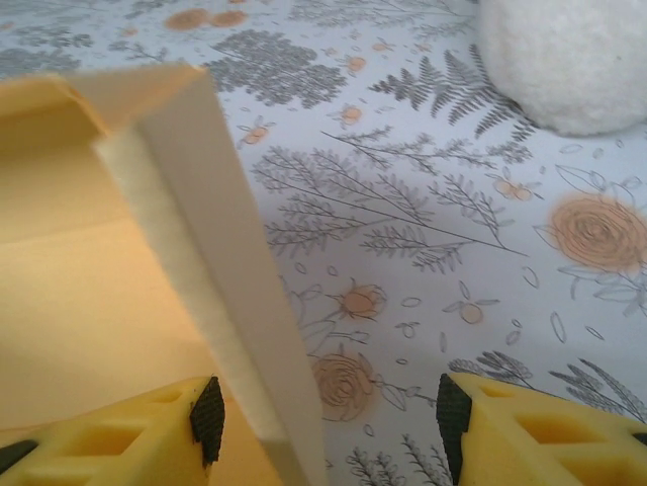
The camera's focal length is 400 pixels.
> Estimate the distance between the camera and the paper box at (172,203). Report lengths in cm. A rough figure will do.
5 cm.
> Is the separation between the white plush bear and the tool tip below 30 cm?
Yes.
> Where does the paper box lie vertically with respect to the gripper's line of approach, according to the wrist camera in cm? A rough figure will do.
Up 5 cm.
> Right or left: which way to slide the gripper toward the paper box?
Left.
